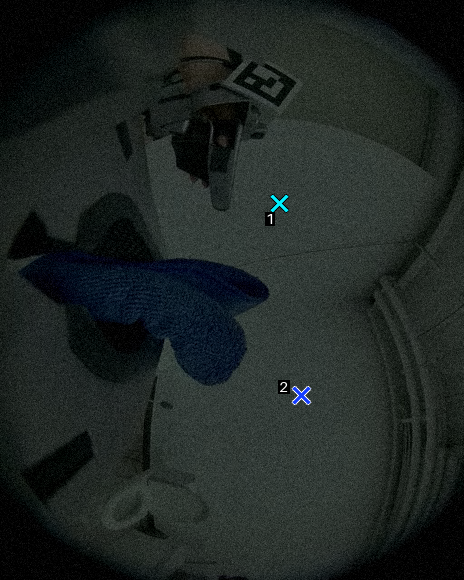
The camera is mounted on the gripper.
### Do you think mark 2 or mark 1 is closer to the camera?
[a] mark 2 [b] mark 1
[b] mark 1

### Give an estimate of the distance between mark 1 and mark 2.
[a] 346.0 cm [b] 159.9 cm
[b] 159.9 cm

